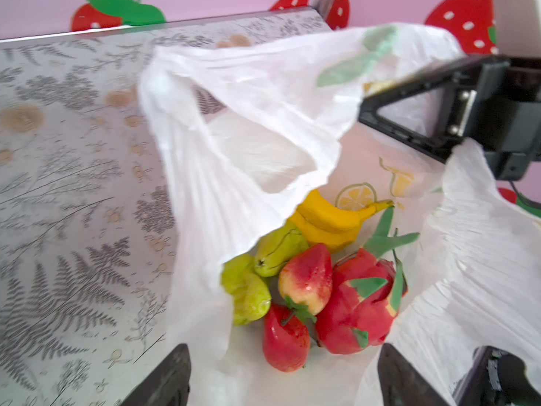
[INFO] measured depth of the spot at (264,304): 23.1 centimeters
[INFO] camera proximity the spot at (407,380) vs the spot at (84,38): the spot at (407,380)
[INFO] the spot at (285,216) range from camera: 12.7 centimeters
